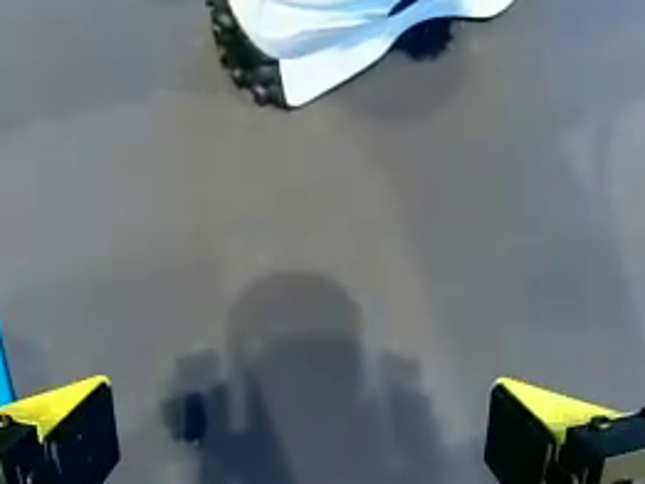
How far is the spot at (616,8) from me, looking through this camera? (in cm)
33.8 centimetres.
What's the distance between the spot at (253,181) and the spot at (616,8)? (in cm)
31.5 centimetres.
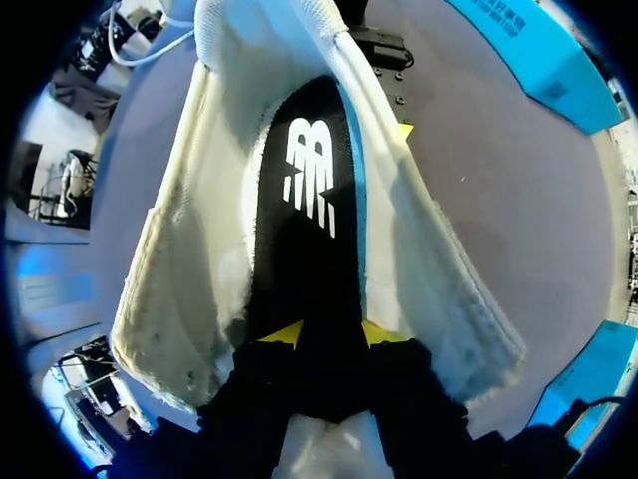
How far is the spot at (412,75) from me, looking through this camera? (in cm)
13.3 centimetres.
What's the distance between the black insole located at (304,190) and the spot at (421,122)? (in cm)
11.1 centimetres.
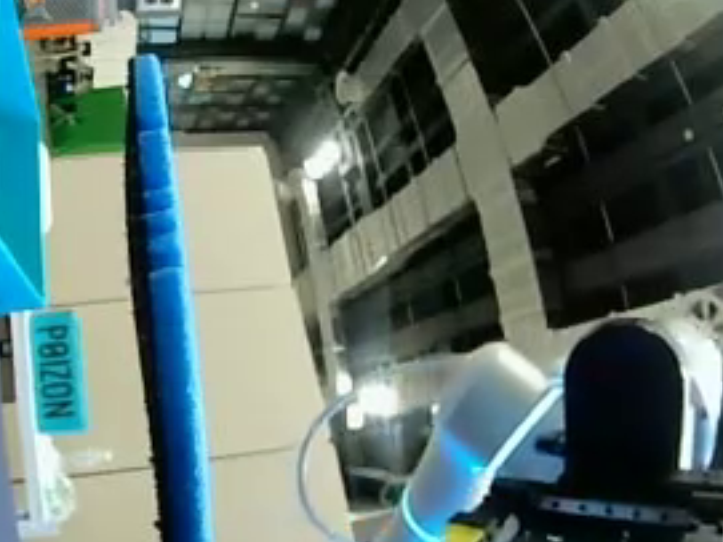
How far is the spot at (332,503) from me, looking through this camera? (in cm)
230.7 centimetres.
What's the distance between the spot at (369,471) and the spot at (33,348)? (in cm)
561.3 centimetres.
